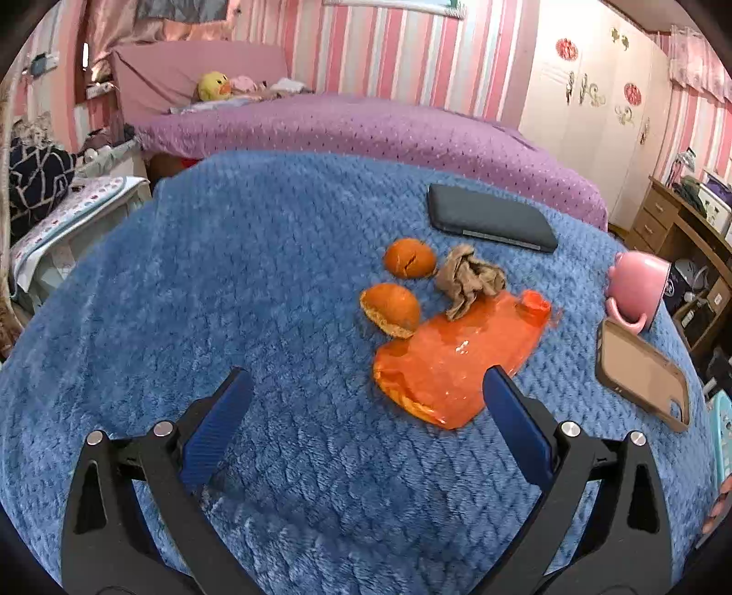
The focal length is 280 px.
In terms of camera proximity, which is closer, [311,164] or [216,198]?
[216,198]

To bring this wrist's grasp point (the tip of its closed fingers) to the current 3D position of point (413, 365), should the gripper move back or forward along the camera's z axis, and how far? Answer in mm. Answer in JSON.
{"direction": "forward", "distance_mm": 22}

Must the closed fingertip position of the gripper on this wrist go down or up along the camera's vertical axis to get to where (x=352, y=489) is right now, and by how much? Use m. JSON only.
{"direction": "down", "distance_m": 0.051}

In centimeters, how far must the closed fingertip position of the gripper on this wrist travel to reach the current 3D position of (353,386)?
1.9

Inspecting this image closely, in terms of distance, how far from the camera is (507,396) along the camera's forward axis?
87 mm

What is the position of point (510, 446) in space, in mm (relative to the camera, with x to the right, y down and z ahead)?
(51, 54, 79)

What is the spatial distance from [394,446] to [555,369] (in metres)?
0.124

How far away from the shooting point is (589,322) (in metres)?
0.194

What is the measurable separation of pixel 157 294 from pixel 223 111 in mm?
1251

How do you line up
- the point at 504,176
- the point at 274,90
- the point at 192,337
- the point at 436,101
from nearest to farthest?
the point at 192,337 → the point at 504,176 → the point at 274,90 → the point at 436,101

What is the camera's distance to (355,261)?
0.713 ft

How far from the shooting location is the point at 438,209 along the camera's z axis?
0.880 feet

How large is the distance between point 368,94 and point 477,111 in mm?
1076

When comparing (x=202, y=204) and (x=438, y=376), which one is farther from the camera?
(x=202, y=204)

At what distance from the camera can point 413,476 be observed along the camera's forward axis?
0.351 ft

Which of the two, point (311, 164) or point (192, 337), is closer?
point (192, 337)

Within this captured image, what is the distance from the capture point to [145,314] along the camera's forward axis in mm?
149

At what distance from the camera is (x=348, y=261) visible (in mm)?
215

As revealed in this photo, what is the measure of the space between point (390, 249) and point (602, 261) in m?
0.296

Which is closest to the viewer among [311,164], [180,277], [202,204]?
[180,277]

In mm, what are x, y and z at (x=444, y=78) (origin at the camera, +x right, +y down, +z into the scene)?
(736, -1995, 2017)

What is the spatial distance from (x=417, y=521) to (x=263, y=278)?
17.4 centimetres

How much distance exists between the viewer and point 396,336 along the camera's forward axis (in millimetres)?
163

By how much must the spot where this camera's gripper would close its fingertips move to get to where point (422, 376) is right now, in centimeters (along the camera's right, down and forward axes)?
(3.1, 1.2, 1.6)

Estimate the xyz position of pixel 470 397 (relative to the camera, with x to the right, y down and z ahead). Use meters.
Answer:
(0.057, 0.058, 0.140)

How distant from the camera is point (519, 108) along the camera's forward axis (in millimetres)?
1661

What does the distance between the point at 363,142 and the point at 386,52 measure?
2.109m
